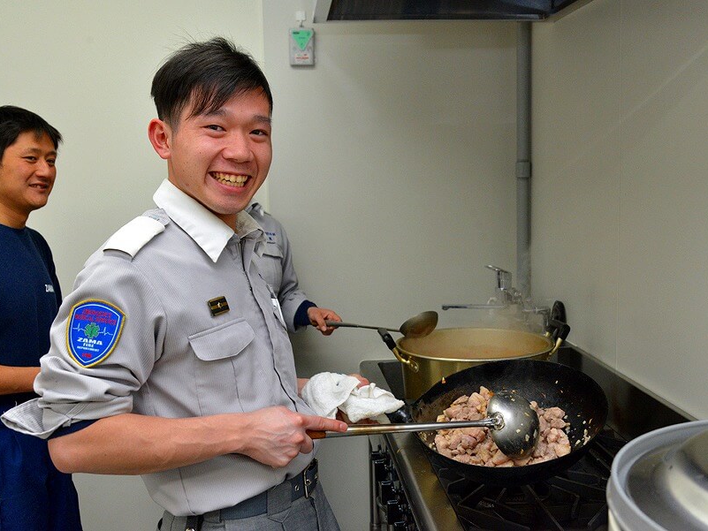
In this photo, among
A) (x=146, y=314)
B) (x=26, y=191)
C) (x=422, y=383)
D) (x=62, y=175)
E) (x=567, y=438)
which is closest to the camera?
(x=146, y=314)

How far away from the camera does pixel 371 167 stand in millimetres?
2261

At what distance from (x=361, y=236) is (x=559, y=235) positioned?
2.24 ft

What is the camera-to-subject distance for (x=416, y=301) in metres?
2.31

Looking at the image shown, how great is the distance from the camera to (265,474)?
3.34 ft

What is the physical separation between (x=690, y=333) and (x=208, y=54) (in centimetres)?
100

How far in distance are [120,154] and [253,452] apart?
1584 mm

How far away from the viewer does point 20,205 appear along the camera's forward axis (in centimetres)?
184

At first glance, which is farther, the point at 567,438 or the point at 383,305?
the point at 383,305

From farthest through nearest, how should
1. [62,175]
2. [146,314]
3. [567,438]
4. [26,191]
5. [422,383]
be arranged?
1. [62,175]
2. [26,191]
3. [422,383]
4. [567,438]
5. [146,314]

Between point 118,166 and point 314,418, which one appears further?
point 118,166

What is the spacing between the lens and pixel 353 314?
2305 millimetres

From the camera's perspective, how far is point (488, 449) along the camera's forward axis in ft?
3.87

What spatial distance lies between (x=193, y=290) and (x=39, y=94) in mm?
1572

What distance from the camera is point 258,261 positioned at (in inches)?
81.5

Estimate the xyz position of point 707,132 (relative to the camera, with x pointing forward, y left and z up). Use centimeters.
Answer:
(116, -63, 24)

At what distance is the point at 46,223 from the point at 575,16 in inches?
70.4

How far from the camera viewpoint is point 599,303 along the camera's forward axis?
1.65 metres

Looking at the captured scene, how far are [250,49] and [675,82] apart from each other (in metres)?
1.44

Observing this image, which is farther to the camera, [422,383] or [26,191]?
[26,191]

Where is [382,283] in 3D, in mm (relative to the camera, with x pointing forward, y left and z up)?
(2305, -99, -62)

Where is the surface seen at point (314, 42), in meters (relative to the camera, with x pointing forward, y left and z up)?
(2.18, 0.13, 0.73)

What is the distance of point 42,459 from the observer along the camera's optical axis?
1.71 meters
